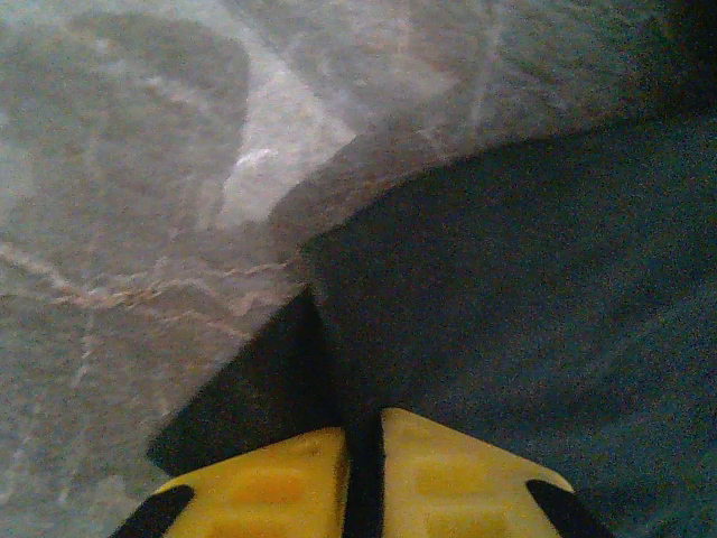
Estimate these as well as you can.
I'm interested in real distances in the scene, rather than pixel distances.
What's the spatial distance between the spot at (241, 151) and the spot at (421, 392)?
2.3 inches
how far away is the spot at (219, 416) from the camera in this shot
3.2 inches
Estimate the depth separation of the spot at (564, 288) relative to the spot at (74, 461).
1.1 inches
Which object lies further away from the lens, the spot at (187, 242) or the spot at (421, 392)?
the spot at (421, 392)
